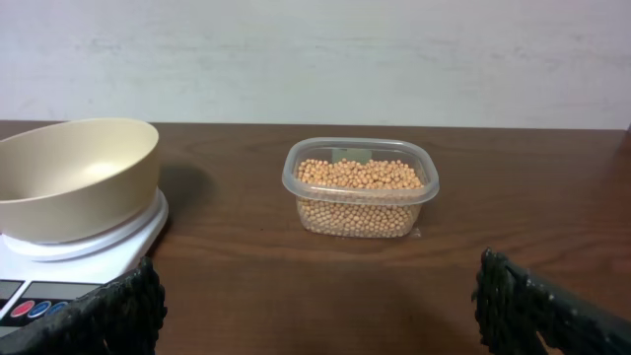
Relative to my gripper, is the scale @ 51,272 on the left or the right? Left.
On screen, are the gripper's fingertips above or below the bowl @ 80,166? In the picture, the gripper's fingertips are below the bowl @ 80,166.
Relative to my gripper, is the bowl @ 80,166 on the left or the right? Left.
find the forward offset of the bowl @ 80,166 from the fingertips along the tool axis 26.9 cm from the fingertips.
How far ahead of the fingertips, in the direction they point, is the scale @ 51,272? About 14.8 cm, forward only.
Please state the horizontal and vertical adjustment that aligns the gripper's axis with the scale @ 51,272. It's 23.4 cm to the left and 12.5 cm down.
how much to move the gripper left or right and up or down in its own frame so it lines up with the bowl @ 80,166 To line the gripper up with the bowl @ 80,166 in its own frame, it should move 27.4 cm to the left and 7.3 cm down.
